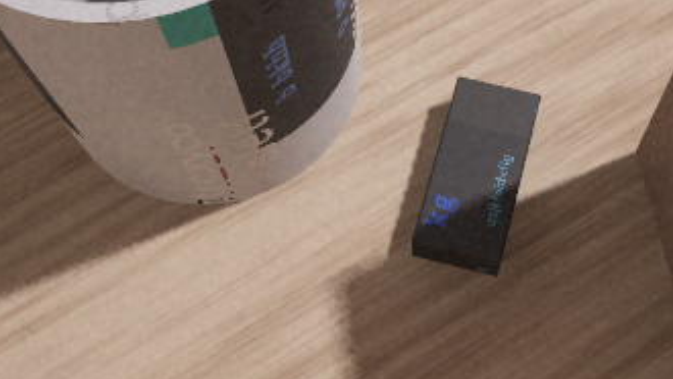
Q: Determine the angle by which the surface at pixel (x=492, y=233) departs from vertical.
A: 89°
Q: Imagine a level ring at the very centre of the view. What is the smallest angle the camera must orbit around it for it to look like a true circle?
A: 24°
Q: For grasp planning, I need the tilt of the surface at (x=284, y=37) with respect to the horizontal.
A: 89°
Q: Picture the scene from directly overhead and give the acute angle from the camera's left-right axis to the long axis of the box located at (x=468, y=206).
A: 73°
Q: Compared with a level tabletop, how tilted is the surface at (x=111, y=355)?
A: 0°
